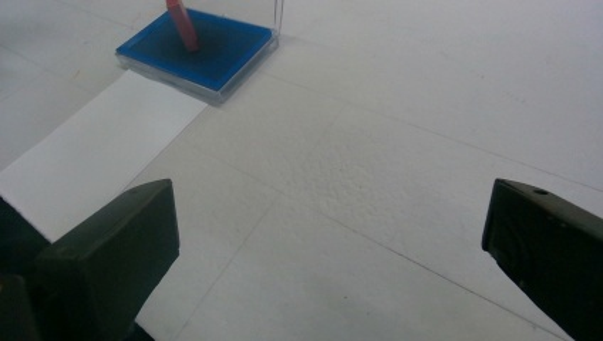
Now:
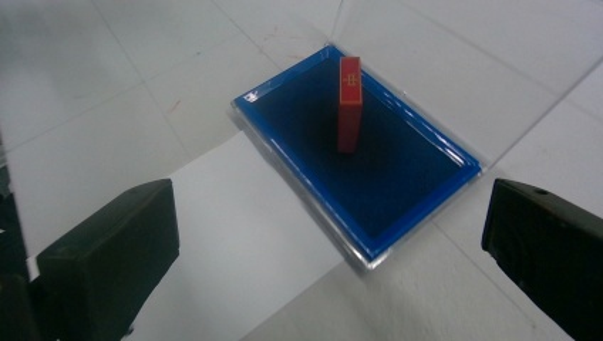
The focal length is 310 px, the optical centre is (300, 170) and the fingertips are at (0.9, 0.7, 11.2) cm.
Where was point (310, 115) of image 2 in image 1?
[170, 43]
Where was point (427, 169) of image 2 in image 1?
[243, 43]
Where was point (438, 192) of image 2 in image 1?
[251, 50]
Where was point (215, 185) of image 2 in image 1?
[117, 101]
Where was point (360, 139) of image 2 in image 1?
[199, 41]
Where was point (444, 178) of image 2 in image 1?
[253, 43]
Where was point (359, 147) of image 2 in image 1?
[202, 47]
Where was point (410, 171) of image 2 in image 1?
[233, 47]
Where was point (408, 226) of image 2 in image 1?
[237, 68]
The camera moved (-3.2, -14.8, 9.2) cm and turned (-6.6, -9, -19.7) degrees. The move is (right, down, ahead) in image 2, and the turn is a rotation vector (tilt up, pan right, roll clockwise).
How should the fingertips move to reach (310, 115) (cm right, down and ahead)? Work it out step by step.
Same point in image 1: (170, 43)
Lens distortion: small
Without the rotation = (170, 43) rotated by (6.6, 9, 19.7) degrees = (274, -24)
Disparity in y = -24 - 115 = -139 px
Pixels from centre = -24 - 170 = -194 px
Depth = (focal length · move down - pixels from centre · move ahead) / disparity = (310 · (-14.8) - (-194) · 9.2) / (-139) = (-4588 - (-1784.8)) / (-139) = -2803.2 / (-139) = 20.2 cm
Right of the camera = (x - centre x) · depth / focal length = (310 - 300) · 20.2 / 310 = 0.7 cm
Down from the camera = (y - centre y) · depth / focal length = (115 - 170) · 20.2 / 310 = -3.6 cm
Offset = (right, down, depth) - fingertips = (0.7, -3.6, 20.2) - (0.9, 0.7, 11.2) = (-0.2, -4.3, 9.0) cm
Is that point where the fingertips would close? no
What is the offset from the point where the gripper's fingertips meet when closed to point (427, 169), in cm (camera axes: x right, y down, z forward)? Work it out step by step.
Same point in image 1: (243, 43)
Lens distortion: small
Without the rotation = (243, 43) rotated by (6.6, 9, 19.7) degrees = (344, -4)
Disparity in y = -4 - 169 = -173 px
Pixels from centre = -4 - 170 = -174 px
Depth = (focal length · move down - pixels from centre · move ahead) / disparity = (310 · (-14.8) - (-174) · 9.2) / (-173) = (-4588 - (-1600.8)) / (-173) = -2987.2 / (-173) = 17.3 cm
Right of the camera = (x - centre x) · depth / focal length = (427 - 300) · 17.3 / 310 = 7.1 cm
Down from the camera = (y - centre y) · depth / focal length = (169 - 170) · 17.3 / 310 = -0.1 cm
Offset = (right, down, depth) - fingertips = (7.1, -0.1, 17.3) - (0.9, 0.7, 11.2) = (6.2, -0.8, 6.1) cm
Is that point where the fingertips would close? no
